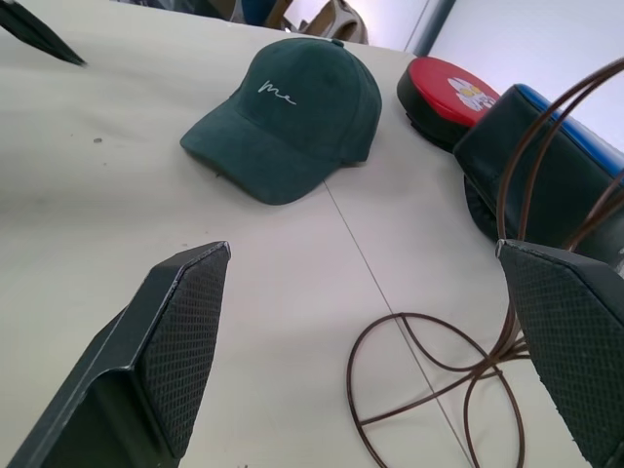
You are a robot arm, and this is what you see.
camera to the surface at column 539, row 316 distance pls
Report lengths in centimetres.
approximately 8.4 cm
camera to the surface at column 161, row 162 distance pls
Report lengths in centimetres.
approximately 40.5 cm
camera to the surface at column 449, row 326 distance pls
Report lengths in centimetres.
approximately 38.5 cm
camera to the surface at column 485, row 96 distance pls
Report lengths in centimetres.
approximately 64.7 cm
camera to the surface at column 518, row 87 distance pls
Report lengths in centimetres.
approximately 44.2 cm
